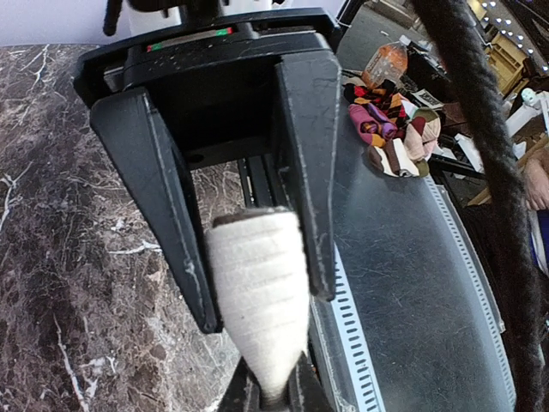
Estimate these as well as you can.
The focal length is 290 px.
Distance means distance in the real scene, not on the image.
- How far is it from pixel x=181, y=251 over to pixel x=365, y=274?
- 15.0 inches
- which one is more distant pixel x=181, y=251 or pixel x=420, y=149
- pixel x=420, y=149
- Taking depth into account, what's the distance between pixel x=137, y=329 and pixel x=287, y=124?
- 10.9 inches
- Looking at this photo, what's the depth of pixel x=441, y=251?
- 20.0 inches
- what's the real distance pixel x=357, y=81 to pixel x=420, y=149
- 10.4 inches
